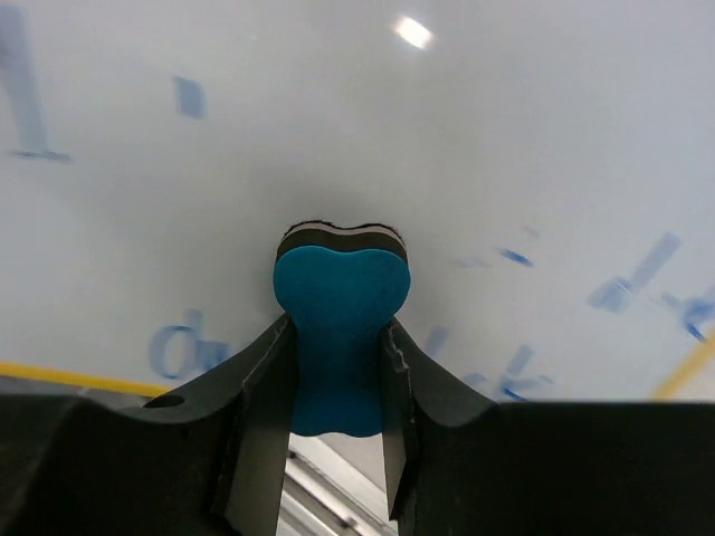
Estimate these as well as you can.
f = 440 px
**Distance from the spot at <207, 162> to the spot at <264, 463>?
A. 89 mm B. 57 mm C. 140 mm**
A. 89 mm

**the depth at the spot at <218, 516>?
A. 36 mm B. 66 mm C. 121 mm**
B. 66 mm

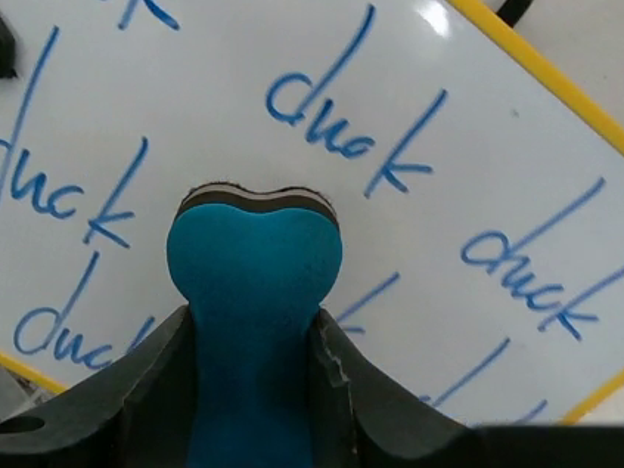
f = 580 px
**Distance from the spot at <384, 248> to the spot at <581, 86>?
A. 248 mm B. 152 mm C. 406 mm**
A. 248 mm

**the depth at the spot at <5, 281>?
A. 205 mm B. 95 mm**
A. 205 mm

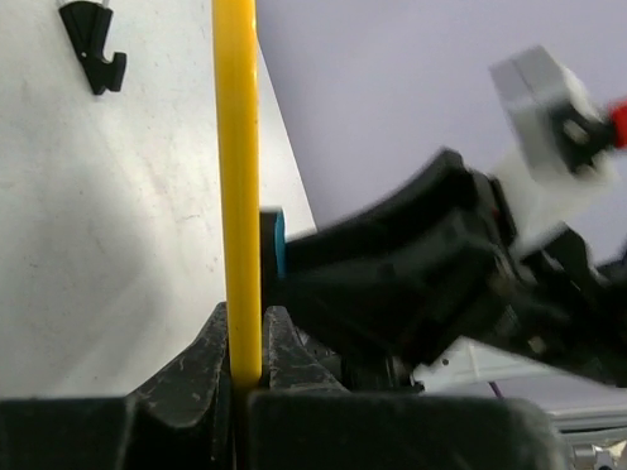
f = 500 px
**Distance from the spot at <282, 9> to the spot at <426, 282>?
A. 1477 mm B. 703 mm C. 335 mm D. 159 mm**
B. 703 mm

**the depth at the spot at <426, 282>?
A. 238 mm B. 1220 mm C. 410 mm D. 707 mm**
A. 238 mm

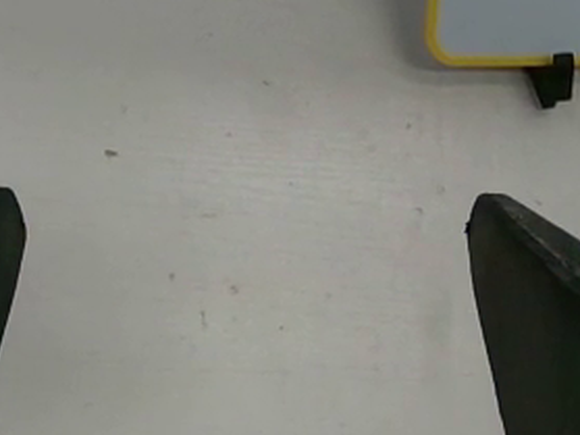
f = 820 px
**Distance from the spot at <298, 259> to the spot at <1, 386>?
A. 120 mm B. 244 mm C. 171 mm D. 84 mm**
C. 171 mm

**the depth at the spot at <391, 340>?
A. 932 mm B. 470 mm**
B. 470 mm

